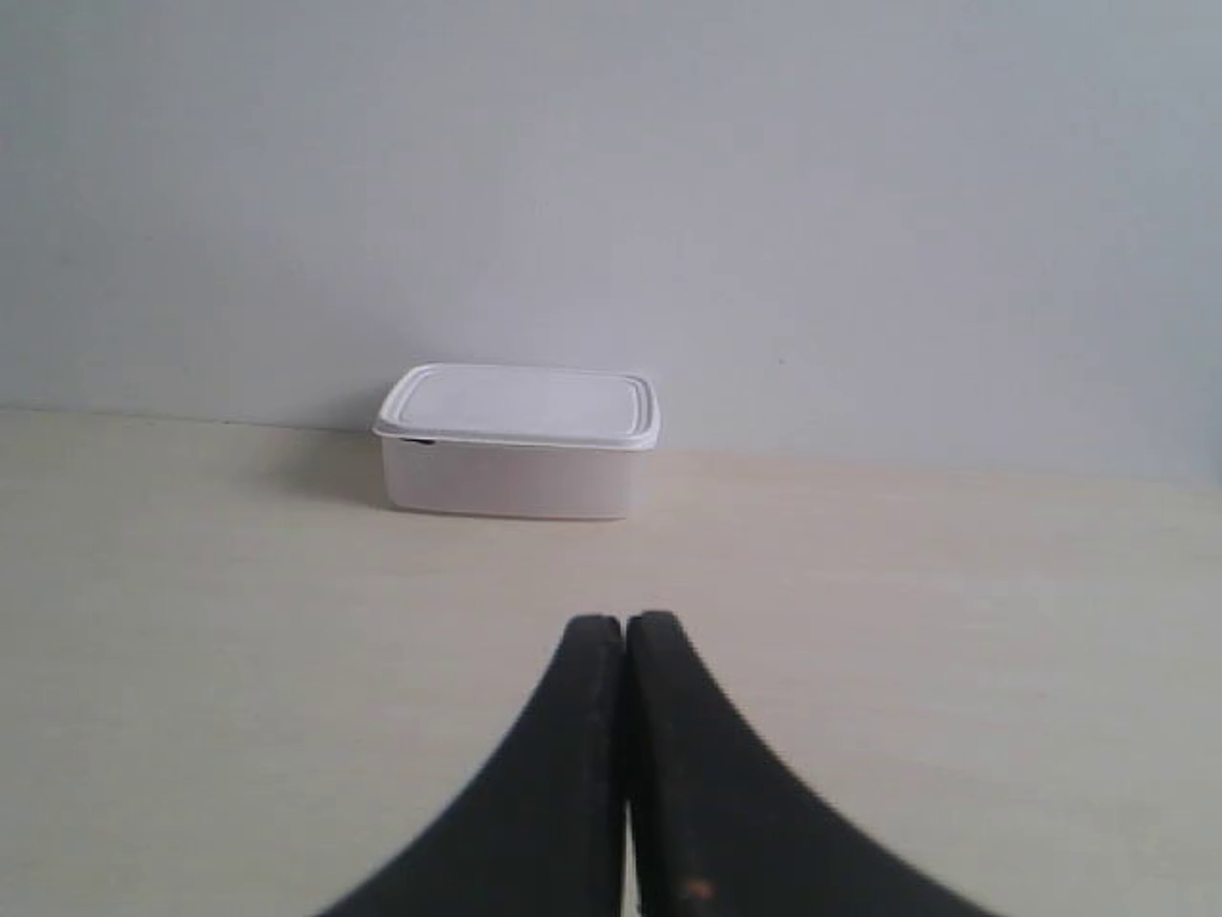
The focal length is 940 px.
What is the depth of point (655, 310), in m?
0.700
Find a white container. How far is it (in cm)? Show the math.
Location: (482, 440)
Endpoints: (378, 434), (651, 448)
Apparent size = √((651 - 378)² + (448 - 434)²) = 273 px
True size ≈ 17.6 cm
Distance = focal length × true size / apparent size = 940 × 17.6 / 273 = 60.6 cm
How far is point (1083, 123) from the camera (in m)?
0.627
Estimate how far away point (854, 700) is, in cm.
47.3
